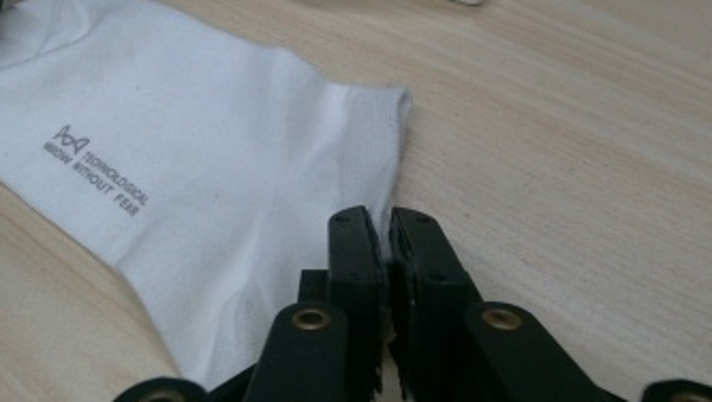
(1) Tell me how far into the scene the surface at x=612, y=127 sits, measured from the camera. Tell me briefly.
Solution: 13.7 centimeters or so.
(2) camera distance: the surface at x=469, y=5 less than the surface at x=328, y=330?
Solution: no
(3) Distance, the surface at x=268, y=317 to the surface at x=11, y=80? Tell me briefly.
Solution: Looks like 13.0 centimeters.
